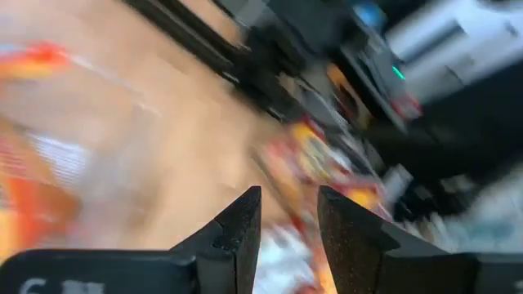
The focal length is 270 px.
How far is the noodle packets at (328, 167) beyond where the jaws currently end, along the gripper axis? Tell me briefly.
The gripper's remaining advance to be level with the noodle packets at (328, 167) is 29.0cm.
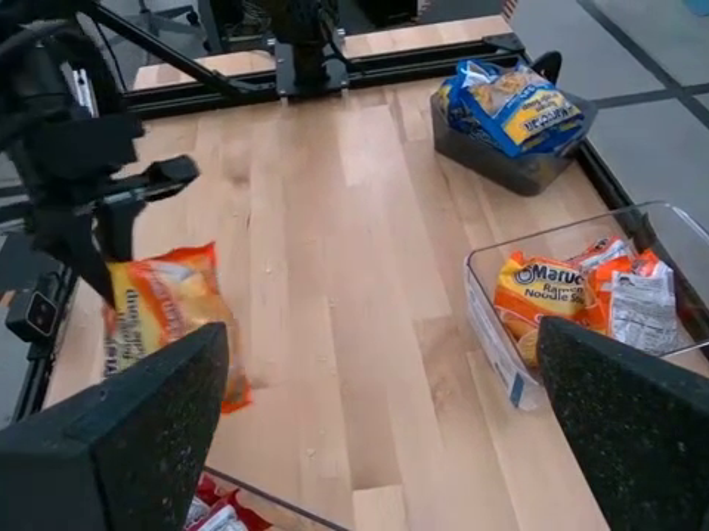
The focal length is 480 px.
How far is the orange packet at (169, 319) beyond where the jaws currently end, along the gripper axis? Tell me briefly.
The gripper's remaining advance to be level with the orange packet at (169, 319) is 22.2cm.
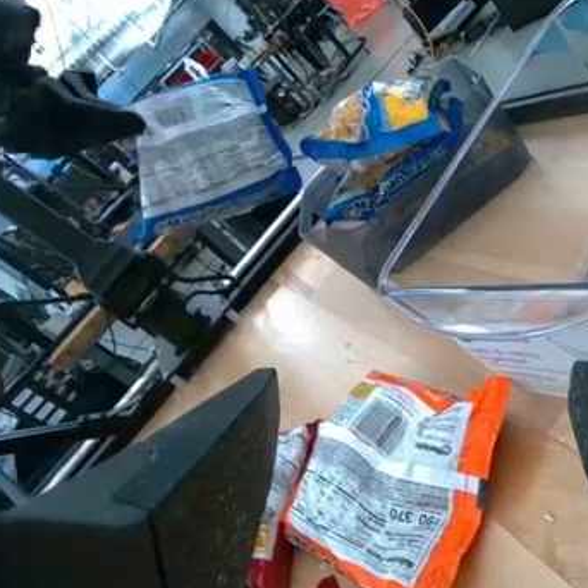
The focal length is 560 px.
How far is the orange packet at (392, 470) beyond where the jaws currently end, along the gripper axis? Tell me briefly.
The gripper's remaining advance to be level with the orange packet at (392, 470) is 14.5cm.
